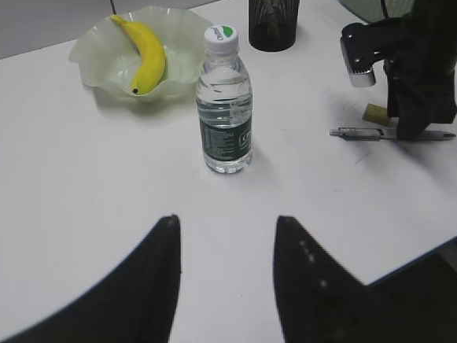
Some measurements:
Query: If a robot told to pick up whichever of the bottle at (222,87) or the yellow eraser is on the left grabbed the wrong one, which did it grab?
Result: the yellow eraser
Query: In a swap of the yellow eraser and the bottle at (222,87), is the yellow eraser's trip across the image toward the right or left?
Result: left
